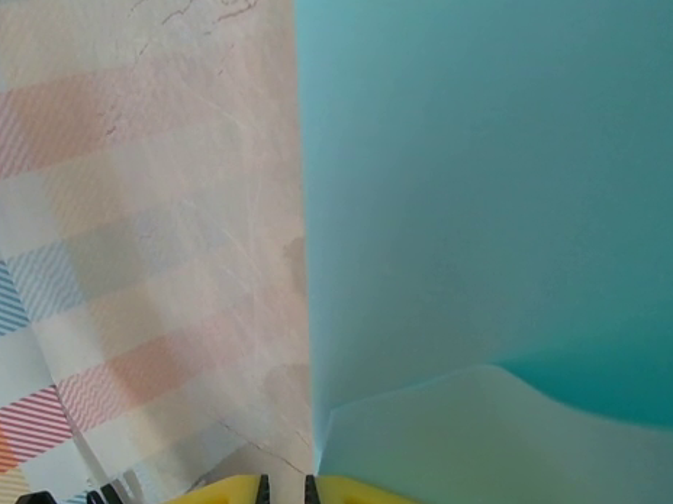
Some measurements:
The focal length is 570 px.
<question>Between the paper at (518, 186) and the surface at (289, 425), what's the distance (centimetres)? Digits only.</question>
<answer>7.9</answer>
<question>depth of the paper at (518, 186)
Use centimetres. Digits only.</question>
<answer>5.0</answer>
<question>What is the Euclidean distance between the surface at (68, 346) and the surface at (396, 497) (centimetres)? Digits only.</question>
<answer>36.8</answer>
<question>is the camera less than 18 centimetres away from the surface at (289, 425)
(Y/N)</question>
<answer>Y</answer>
<question>Who's farther from the camera here, the surface at (92, 196) or the surface at (396, 497)?</question>
<answer>surface at (92, 196)</answer>
